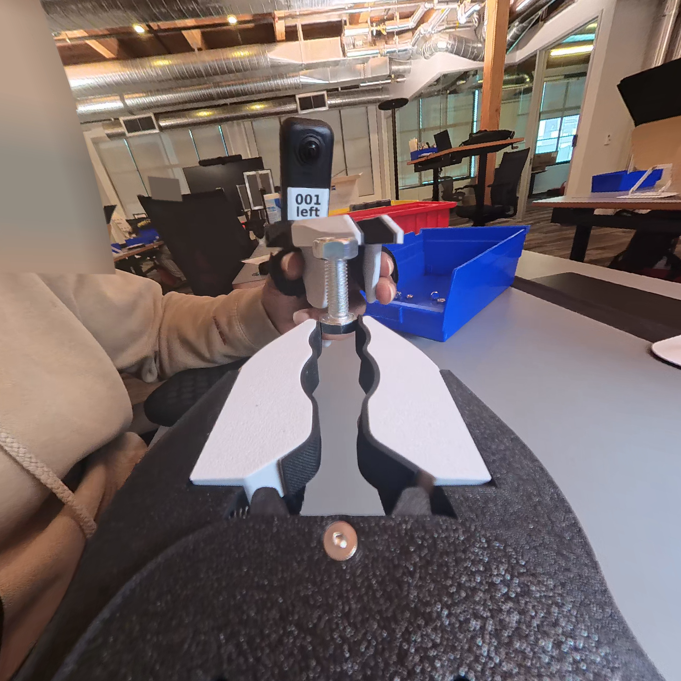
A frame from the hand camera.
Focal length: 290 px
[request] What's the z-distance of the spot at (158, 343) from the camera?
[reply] roughly 356 mm
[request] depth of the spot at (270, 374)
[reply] roughly 93 mm
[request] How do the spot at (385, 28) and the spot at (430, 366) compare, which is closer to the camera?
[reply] the spot at (430, 366)
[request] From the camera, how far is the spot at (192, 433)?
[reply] roughly 73 mm
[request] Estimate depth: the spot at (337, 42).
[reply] roughly 4460 mm
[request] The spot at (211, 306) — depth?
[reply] roughly 357 mm
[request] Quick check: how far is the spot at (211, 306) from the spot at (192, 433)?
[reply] roughly 316 mm
